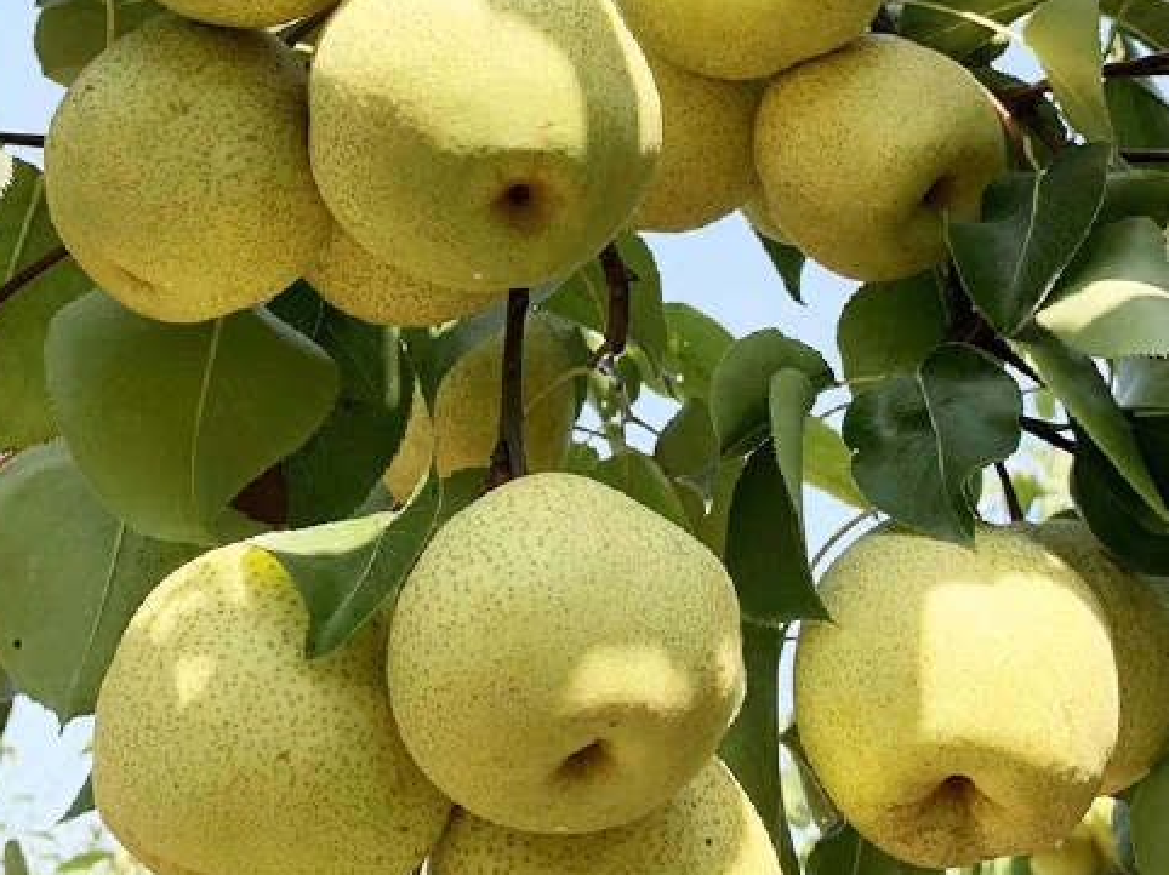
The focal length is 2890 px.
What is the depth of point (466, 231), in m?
0.645
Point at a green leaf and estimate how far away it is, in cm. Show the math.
Pixel: (180, 410)
Endpoints: (52, 398), (321, 420)
Size in the image = sqrt((321 - 52)^2 + (420 - 398)^2) = 270 px
True size: about 6.8 cm
Depth = focal length * true size / size in the image = 2890 * 6.8 / 270 = 72.8 cm
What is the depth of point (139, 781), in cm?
61.8
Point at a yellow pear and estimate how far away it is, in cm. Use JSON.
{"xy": [258, 747], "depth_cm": 61.1}
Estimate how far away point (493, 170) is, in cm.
63.2
